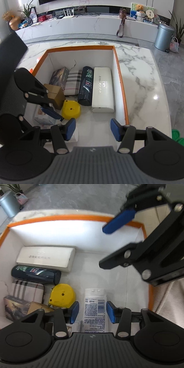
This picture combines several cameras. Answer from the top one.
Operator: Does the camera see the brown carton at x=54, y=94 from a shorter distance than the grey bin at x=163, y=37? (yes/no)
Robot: yes
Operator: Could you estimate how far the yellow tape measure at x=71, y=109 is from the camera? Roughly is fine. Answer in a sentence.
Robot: Seen from the camera, the yellow tape measure at x=71, y=109 lies at a depth of 28 cm.
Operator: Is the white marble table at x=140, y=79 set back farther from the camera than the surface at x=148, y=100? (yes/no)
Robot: yes
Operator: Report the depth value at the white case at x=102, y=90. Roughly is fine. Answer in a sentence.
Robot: The picture puts the white case at x=102, y=90 at a depth of 30 cm.
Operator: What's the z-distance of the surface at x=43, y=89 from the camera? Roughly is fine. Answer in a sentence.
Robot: The distance between the lens and the surface at x=43, y=89 is 19 cm.
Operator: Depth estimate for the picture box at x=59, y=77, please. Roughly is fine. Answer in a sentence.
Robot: The picture box at x=59, y=77 lies at roughly 32 cm from the camera.
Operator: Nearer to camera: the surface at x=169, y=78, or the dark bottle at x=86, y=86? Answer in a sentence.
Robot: Depth-wise, of the surface at x=169, y=78 and the dark bottle at x=86, y=86, the nearer is the dark bottle at x=86, y=86.
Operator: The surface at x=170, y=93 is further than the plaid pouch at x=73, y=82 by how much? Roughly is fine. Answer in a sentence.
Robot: Along the optical axis, the surface at x=170, y=93 is offset behind the plaid pouch at x=73, y=82 by 47 cm.
